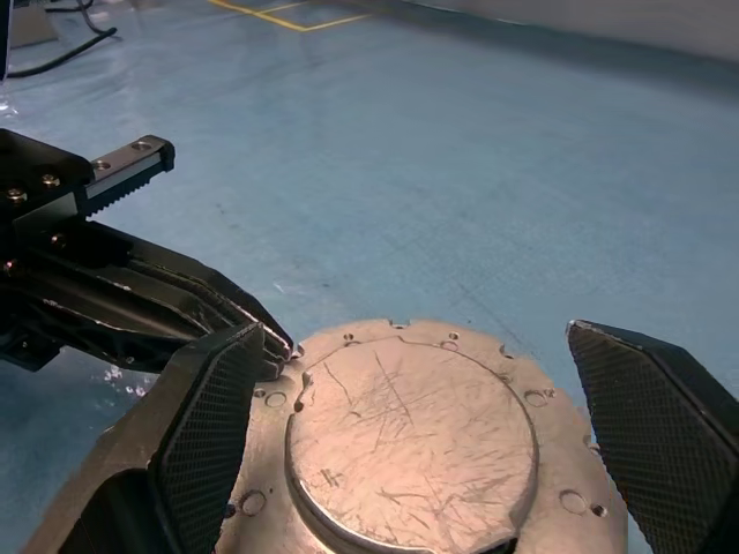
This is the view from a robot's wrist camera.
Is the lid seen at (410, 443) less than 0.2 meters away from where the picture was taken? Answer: yes
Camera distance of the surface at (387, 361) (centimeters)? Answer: Roughly 11.3 centimeters.
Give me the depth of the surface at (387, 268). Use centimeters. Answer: Looks like 24.2 centimeters.
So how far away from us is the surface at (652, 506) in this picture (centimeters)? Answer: Close to 7.3 centimeters.
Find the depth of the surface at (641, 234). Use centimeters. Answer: It's 25.5 centimeters away.
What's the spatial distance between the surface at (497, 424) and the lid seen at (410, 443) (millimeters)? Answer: ~19 millimeters
